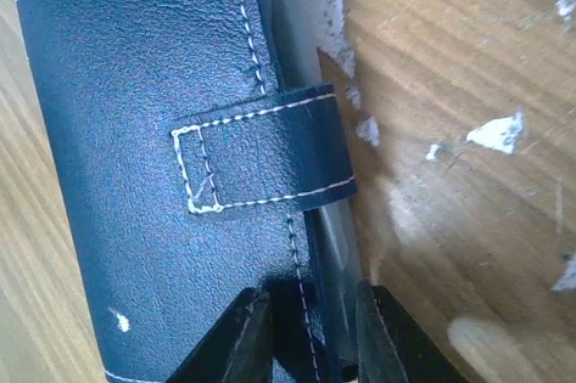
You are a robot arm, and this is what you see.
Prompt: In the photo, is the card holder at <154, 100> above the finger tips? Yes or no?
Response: yes

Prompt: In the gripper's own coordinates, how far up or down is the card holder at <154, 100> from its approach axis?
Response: 3.8 cm up

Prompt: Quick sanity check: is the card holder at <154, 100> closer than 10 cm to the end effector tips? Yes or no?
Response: yes

